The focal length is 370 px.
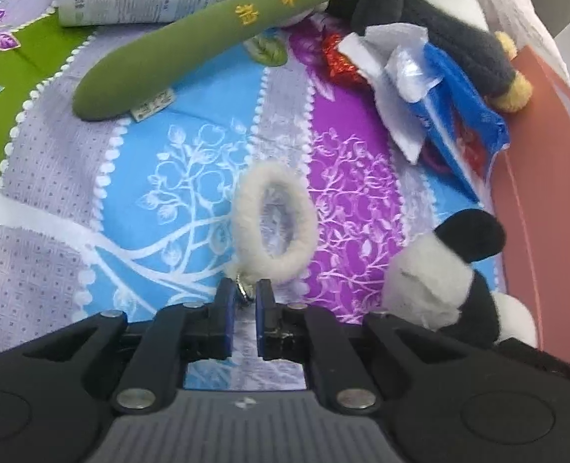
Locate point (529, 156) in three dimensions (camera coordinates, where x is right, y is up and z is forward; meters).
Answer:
(0.249, 0.069, 0.311)

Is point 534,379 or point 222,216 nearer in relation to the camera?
point 534,379

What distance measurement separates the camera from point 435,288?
0.586 ft

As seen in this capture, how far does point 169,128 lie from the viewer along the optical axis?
0.699 feet

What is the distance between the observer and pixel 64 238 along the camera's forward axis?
0.144 meters

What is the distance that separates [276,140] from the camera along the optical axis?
0.798ft

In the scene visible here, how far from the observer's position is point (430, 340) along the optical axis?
0.082 meters

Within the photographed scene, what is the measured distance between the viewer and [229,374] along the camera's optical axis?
16.9 cm

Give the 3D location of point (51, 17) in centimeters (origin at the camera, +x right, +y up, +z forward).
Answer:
(-17.3, 15.9, 20.4)

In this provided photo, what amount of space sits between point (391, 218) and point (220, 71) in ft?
0.527

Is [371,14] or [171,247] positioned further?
[371,14]

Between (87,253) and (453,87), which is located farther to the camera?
(453,87)

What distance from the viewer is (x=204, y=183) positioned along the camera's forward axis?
0.686 ft

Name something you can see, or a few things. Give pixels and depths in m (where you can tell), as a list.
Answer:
- bedspread (58, 206): 0.149 m
- fuzzy white ring (273, 232)

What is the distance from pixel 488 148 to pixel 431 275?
0.613 ft

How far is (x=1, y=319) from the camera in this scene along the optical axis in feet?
0.414

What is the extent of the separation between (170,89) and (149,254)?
109 mm

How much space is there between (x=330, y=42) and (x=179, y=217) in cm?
21.1
